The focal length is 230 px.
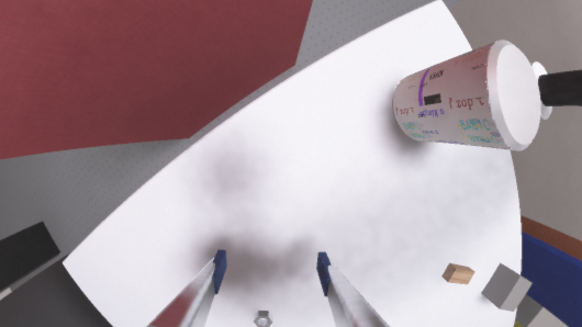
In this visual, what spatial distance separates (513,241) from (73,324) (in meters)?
0.702

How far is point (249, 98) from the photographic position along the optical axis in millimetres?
1092

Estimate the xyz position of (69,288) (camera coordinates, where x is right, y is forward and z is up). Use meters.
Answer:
(-0.350, 0.210, -0.201)

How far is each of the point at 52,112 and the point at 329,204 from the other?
41.7cm

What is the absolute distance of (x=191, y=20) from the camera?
0.995ft

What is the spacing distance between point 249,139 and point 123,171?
4.211 ft

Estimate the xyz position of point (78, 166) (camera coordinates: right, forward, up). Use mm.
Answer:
(-1373, 1060, -12)

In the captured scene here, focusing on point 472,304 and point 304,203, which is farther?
point 472,304

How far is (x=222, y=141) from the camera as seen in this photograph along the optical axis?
0.197m

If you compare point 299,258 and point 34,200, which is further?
point 34,200

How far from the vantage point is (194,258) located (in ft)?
0.686

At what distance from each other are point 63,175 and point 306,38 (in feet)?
5.927

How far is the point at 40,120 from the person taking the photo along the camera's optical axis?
0.199 metres

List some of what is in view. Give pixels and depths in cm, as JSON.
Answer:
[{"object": "nut", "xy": [262, 322], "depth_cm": 22.0}, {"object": "can", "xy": [472, 100], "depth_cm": 9.9}, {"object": "block", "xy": [458, 273], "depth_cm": 21.7}]

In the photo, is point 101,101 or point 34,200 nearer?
point 101,101

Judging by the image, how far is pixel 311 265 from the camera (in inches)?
8.55

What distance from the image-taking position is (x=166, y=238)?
8.06 inches

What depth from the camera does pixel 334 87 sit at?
0.197 metres
